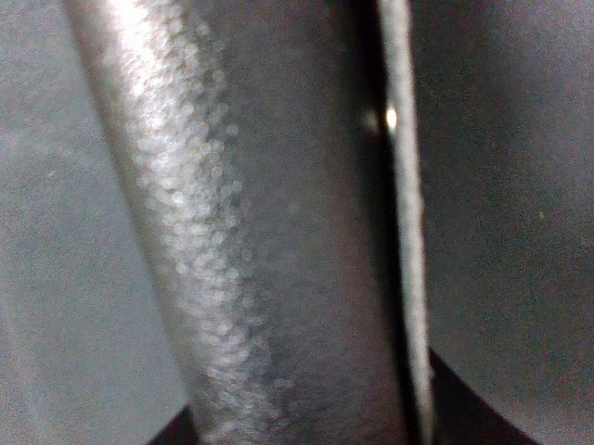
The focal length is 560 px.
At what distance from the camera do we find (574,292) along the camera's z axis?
162 mm

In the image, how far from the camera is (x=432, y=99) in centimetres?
14.5

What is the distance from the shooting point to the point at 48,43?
145 mm

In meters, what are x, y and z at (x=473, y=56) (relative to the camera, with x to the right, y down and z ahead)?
(0.044, -0.041, 0.141)

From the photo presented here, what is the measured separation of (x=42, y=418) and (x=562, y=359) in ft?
0.548

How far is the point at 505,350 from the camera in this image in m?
0.170

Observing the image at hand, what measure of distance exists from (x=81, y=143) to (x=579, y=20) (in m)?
0.131

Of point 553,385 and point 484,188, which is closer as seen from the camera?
point 484,188

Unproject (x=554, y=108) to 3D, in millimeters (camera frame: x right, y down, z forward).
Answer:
(66, -28, 145)

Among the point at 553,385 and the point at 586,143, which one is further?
the point at 553,385

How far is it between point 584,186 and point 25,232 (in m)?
0.156

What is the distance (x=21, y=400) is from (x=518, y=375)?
15.9 cm

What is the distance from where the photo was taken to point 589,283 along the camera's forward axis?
16.1 cm

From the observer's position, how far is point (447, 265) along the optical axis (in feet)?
0.530

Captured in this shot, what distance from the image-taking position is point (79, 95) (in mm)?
150

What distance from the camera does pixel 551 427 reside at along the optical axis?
179 millimetres

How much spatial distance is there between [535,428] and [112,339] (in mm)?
135

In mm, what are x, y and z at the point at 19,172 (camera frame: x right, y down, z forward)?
(-77, -13, 159)

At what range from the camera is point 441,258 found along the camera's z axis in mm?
161
